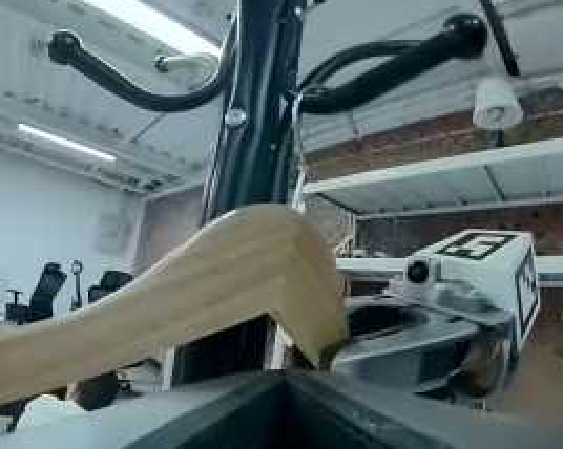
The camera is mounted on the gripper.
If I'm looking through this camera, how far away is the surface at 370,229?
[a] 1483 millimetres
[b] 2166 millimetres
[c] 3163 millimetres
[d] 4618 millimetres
[b]
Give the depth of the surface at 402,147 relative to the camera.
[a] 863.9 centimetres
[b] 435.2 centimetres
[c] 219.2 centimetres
[c]
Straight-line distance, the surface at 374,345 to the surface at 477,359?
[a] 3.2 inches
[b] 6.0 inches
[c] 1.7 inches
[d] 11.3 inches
[a]
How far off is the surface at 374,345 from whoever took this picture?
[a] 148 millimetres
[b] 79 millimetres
[a]
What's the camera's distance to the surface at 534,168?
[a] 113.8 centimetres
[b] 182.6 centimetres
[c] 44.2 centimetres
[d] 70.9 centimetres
[a]
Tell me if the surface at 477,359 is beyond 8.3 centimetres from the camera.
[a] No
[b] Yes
[b]
